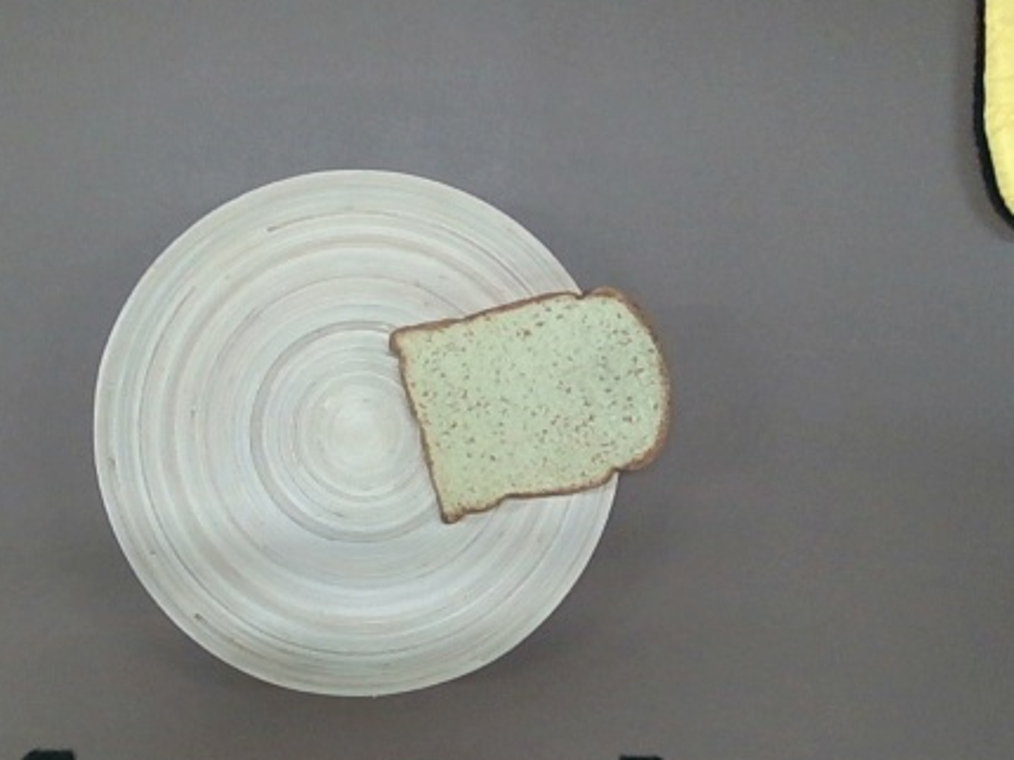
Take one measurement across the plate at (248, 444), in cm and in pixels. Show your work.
Actual span: about 30.0 cm
Edge pixels: (293, 177), (397, 693)
Span in the image = sqrt((397 - 293)^2 + (693 - 177)^2) = 526 px
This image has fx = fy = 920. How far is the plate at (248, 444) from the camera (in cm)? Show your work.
Depth = focal length * actual span / span in the image = 920 * 30.0 / 526 = 52.5 cm
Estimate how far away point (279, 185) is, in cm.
50.1
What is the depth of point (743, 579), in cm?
56.3
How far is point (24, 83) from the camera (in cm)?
52.3
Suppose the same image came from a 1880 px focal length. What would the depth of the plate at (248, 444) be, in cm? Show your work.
Depth = focal length * actual span / span in the image = 1880 * 30.0 / 526 = 107.2 cm
